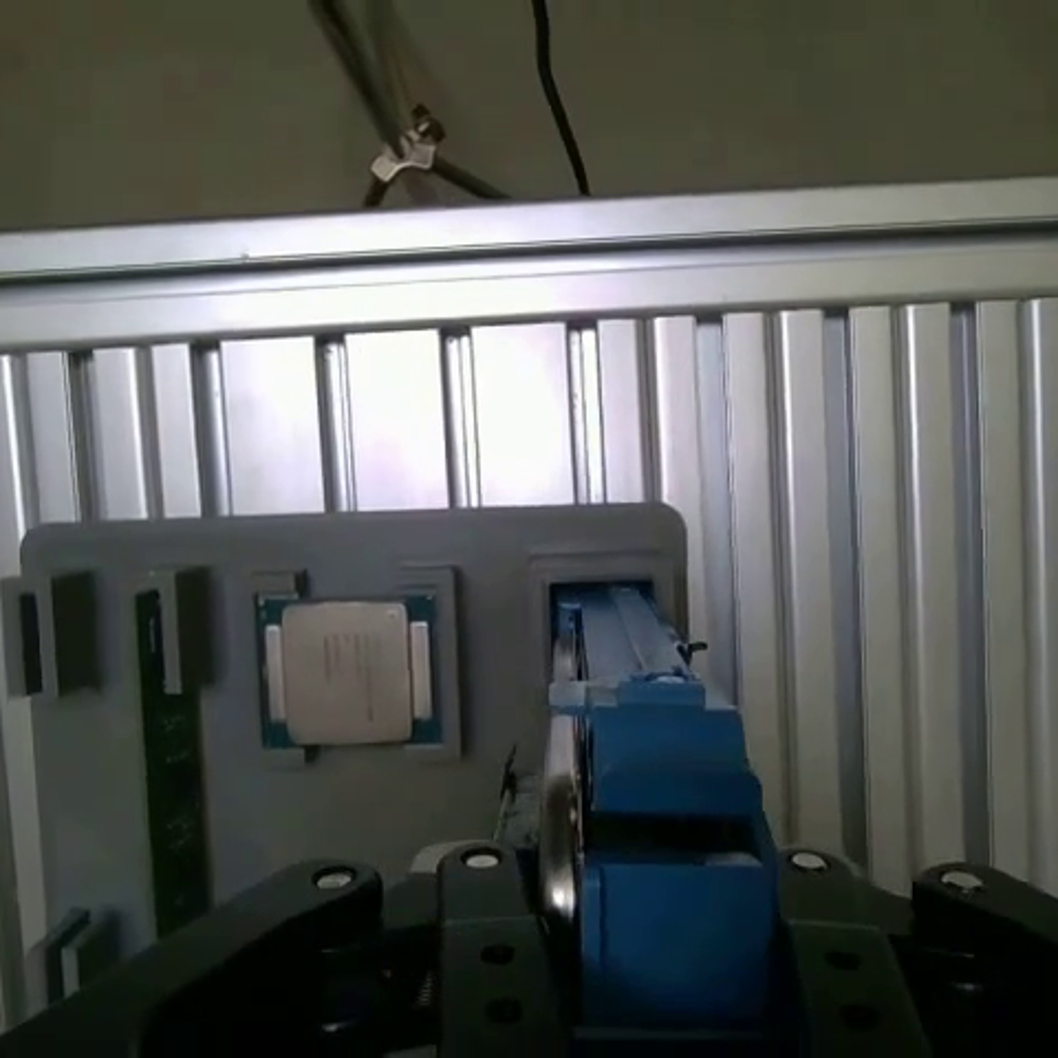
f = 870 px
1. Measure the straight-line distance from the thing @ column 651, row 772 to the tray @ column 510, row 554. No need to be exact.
Approximately 0.17 m.
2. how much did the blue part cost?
i can't tell its price from the photo.
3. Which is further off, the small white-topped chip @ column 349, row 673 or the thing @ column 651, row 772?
The small white-topped chip is deeper.
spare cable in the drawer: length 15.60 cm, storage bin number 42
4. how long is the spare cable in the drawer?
it's 15.60 cm long.
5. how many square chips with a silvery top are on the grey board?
there's one.
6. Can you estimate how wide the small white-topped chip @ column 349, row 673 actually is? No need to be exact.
Maybe 0.04 m.
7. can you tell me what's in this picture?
a black gripper is around a blue part at a grey holder that also has a square processor chip and a thin green board, all in front of ridged silvery metal.
